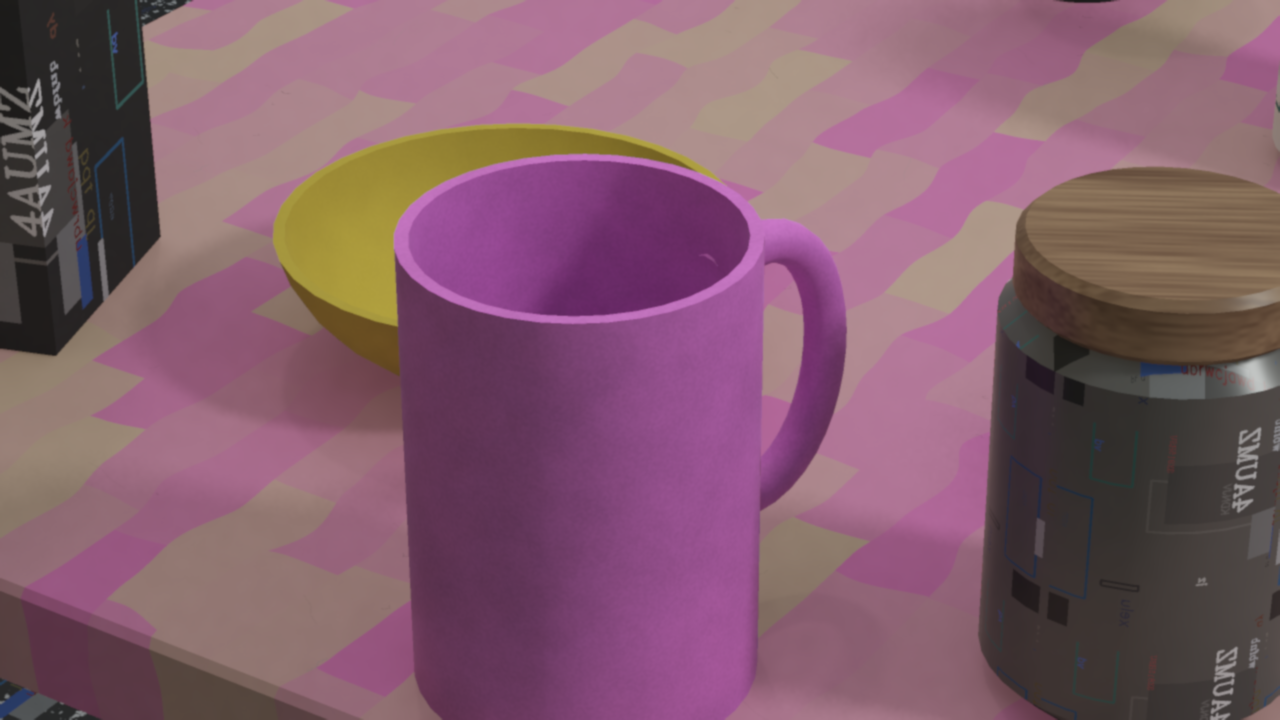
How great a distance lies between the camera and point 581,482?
25.22 inches

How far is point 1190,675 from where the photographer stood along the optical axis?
2.185 feet

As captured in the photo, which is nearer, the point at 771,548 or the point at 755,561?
the point at 755,561

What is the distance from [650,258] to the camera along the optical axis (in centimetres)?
69.5

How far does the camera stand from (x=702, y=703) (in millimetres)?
680

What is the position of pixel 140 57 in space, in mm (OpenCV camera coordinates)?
(-136, -82, 859)

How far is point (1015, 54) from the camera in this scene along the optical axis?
999 mm

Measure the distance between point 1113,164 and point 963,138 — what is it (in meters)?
0.046

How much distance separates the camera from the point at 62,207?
0.821m

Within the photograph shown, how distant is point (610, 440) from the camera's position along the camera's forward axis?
2.088 ft

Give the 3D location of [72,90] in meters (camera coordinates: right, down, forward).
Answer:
(-0.147, -0.070, 0.818)

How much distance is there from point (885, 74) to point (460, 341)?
380 millimetres

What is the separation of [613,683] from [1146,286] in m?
0.140

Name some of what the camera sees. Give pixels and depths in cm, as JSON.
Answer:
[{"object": "mug", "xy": [596, 434], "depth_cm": 63.5}]

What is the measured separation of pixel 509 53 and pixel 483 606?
14.57 inches

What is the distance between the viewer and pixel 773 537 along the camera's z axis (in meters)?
0.753

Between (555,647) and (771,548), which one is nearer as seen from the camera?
(555,647)

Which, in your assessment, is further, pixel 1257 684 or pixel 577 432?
pixel 1257 684
